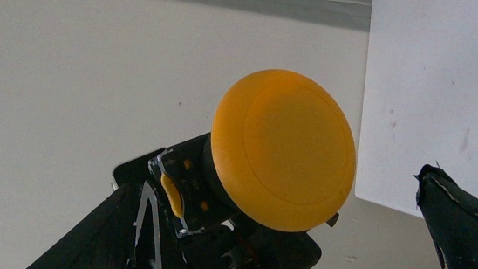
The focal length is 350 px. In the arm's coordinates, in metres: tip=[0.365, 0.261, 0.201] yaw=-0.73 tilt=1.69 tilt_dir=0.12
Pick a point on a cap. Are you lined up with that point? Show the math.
Cap: pixel (282, 150)
Spot straight below the gripper: (261, 185)
Error right in the picture ≈ 0.008 m
Error up in the picture ≈ -0.029 m (measured parallel to the ground, though from here the point appears above the landing spot)
Picture right, in the arm's axes = (cos(yaw), sin(yaw)) = (cos(-0.73), sin(-0.73)) = (0.745, -0.667)
Picture up, in the arm's axes = (-sin(yaw), cos(yaw)) = (0.667, 0.745)
Move = error right · picture right + error up · picture up = 0.008 · (0.745, -0.667) + (-0.029) · (0.667, 0.745) = (-0.013, -0.027) m
New position = tip + move = (0.365, 0.261) + (-0.013, -0.027) = (0.352, 0.234) m
Distance to move = √((-0.013)² + (-0.027)²) = 0.030 m
Lined up (within 0.02 m)? 0.030 ≥ 0.02, so no
